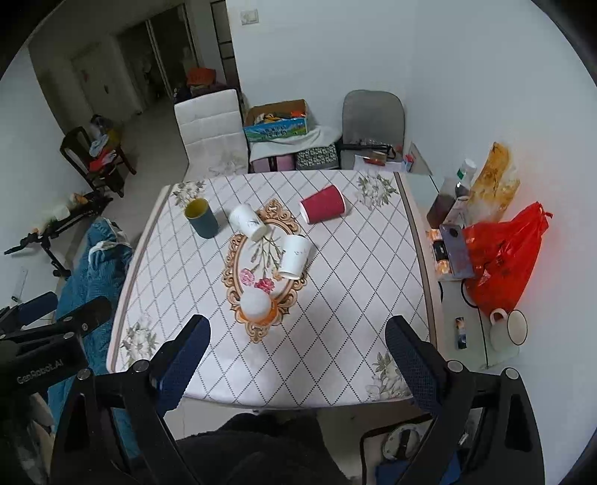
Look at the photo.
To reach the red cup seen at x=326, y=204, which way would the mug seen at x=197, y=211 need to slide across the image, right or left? right
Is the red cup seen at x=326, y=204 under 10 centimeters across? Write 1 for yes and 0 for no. 1
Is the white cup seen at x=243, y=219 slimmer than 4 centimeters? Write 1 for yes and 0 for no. 0
